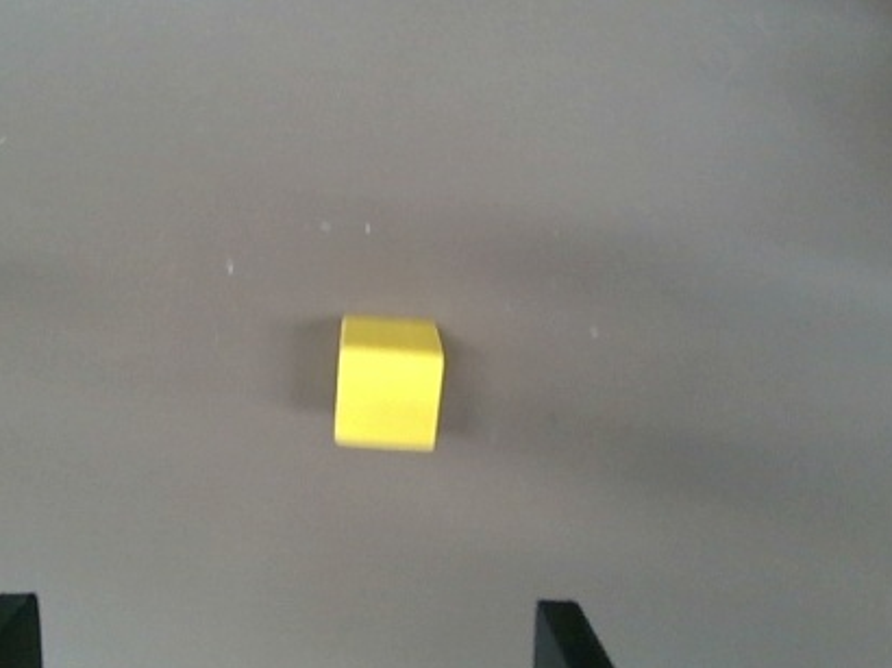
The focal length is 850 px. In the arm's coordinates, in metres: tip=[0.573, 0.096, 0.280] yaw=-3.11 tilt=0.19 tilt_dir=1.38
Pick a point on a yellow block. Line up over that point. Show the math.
Yellow block: pixel (392, 355)
Going straight down, the gripper lands at: (346, 266)
Gap right in the picture: about 0.023 m
Gap up in the picture: about -0.031 m
Picture right, in the arm's axes = (cos(yaw), sin(yaw)) = (cos(-3.11), sin(-3.11)) = (-1.000, -0.032)
Picture up, in the arm's axes = (-sin(yaw), cos(yaw)) = (0.032, -1.000)
Move = gap right * picture right + gap up * picture up = 0.023 * (-1.000, -0.032) + (-0.031) * (0.032, -1.000) = (-0.024, 0.030) m
Target = tip + move = (0.573, 0.096) + (-0.024, 0.030) = (0.549, 0.126) m
Length of the move = sqrt((-0.024)^2 + 0.030^2) = 0.038 m
Lined up already (within 0.02 m)? 0.038 >= 0.02, so no
